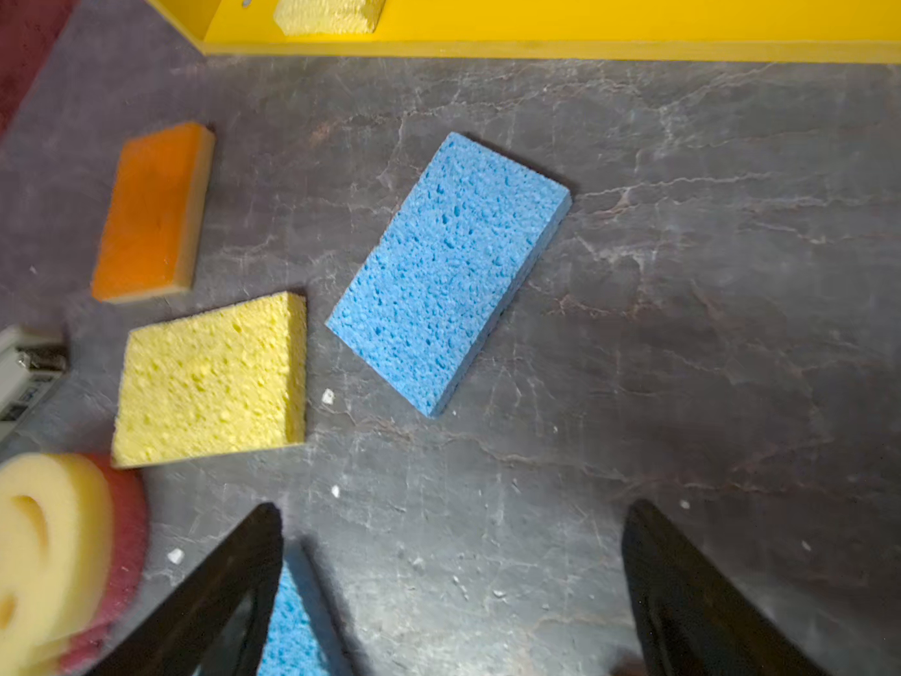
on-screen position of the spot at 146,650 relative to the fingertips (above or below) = below
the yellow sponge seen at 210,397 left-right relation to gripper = left
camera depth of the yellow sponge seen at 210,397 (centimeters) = 23.9
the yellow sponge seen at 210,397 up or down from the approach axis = down
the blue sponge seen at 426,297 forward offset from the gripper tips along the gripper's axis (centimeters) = 12.8
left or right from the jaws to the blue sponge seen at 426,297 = left
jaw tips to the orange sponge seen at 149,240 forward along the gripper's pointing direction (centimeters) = 20.5
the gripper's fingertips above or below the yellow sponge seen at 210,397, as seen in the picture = below
